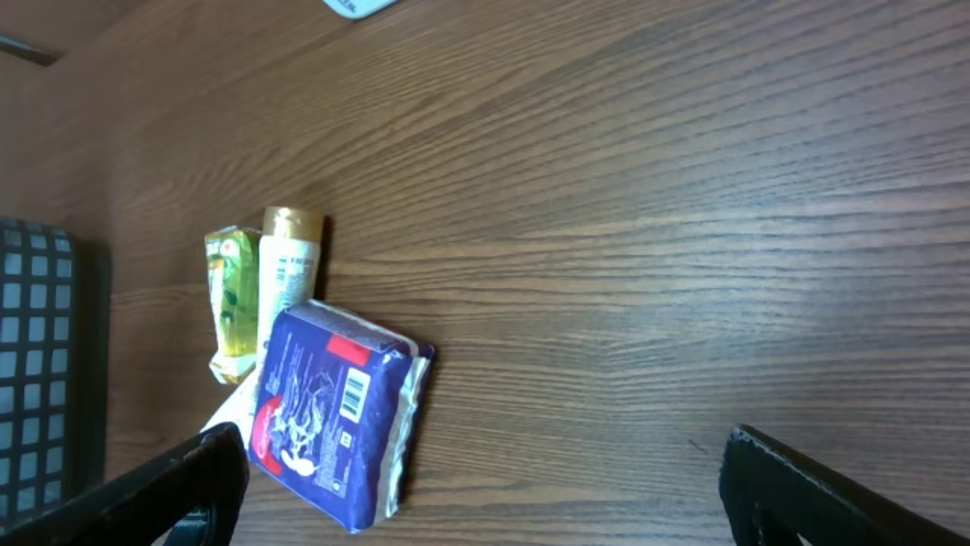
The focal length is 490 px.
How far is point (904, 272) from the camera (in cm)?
23.4
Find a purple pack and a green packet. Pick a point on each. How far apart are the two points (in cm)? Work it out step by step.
Purple pack: pixel (344, 370), depth ≈ 33.1 cm
Green packet: pixel (234, 241), depth ≈ 42.4 cm
Difference in the image plane ≈ 15.3 cm
Depth difference = 42.4 - 33.1 = 9.3 cm
Straight-line distance = sqrt(difference in the image plane^2 + depth difference^2) = sqrt(15.3^2 + 9.3^2) = 17.9 cm
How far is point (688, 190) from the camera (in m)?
0.285
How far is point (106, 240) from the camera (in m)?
0.631
